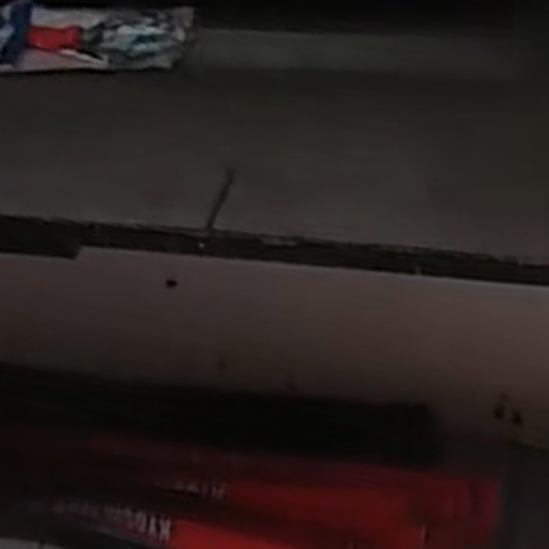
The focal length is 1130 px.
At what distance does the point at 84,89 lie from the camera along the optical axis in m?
0.633

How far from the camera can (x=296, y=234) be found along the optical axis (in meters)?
0.521

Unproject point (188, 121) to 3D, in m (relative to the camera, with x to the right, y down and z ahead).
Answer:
(-0.045, -0.080, 0.594)

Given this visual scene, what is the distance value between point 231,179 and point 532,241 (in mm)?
149

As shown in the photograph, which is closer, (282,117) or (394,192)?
(394,192)

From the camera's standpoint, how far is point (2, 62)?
660mm

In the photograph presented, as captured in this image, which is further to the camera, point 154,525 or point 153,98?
point 154,525

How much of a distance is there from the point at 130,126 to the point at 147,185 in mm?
58

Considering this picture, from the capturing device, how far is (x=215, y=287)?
741mm

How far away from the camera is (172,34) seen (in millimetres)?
667

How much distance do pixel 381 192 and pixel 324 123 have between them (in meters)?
0.066

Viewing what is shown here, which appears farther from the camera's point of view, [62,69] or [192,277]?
[192,277]

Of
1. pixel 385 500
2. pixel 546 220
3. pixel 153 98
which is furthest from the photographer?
pixel 385 500

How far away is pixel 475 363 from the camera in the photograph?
2.416ft

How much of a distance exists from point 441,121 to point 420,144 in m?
0.020

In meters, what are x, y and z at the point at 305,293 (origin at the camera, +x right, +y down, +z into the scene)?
(0.020, 0.012, 0.732)

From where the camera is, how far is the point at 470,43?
620 mm

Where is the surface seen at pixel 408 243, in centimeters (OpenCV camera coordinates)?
(6.0, -1.4, 50.8)

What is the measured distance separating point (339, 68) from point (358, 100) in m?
0.039

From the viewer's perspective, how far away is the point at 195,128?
589mm

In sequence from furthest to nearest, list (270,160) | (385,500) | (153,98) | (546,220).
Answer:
(385,500), (153,98), (270,160), (546,220)

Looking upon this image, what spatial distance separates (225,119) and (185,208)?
0.079 metres

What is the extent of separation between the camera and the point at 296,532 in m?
0.711
